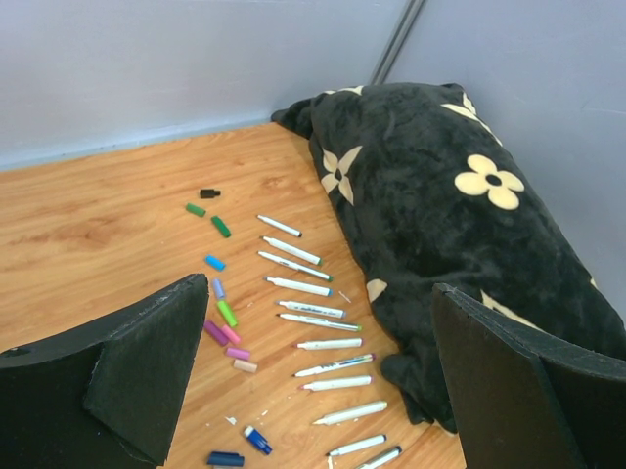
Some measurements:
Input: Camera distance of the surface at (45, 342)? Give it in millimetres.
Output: About 78 mm.
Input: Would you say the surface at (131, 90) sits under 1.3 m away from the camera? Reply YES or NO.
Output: YES.
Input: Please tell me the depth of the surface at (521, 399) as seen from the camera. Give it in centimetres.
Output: About 8.0 cm.
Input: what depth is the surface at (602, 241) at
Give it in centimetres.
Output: About 70.6 cm.
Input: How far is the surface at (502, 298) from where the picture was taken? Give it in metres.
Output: About 0.493 m.
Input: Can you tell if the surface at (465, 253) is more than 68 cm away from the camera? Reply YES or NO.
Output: NO.
